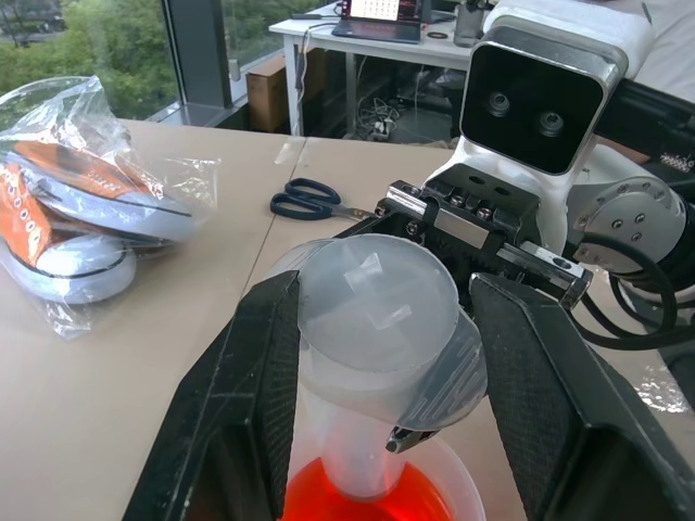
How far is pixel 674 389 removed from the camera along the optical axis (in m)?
0.342

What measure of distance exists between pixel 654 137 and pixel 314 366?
0.359 feet

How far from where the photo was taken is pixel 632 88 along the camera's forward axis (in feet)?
0.372

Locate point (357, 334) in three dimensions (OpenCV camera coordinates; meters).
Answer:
(0.003, 0.017, 0.100)

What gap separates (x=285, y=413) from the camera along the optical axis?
0.078 m

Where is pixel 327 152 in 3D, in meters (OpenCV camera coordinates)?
(-0.025, -0.155, 0.608)

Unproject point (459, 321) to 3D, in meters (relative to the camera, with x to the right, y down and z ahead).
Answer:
(0.031, 0.016, 0.114)

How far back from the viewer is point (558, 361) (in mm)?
63

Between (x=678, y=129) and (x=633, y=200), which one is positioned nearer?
(x=678, y=129)

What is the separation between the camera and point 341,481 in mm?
175

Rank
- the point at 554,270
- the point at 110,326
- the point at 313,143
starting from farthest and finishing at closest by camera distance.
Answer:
1. the point at 313,143
2. the point at 110,326
3. the point at 554,270

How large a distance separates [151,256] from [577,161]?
37.3cm

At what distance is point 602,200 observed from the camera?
199mm

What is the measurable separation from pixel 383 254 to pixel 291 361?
0.044 m

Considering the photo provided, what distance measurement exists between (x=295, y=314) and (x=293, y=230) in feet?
1.211

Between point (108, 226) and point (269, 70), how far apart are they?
1.211m

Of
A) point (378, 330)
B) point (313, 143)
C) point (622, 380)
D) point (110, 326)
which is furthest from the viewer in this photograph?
point (313, 143)

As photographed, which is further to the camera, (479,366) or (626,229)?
(626,229)

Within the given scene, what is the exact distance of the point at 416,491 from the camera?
0.186m

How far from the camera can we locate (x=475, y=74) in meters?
0.128

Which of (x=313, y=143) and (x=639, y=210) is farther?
(x=313, y=143)

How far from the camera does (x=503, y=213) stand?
0.434 feet

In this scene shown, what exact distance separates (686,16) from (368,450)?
1086mm
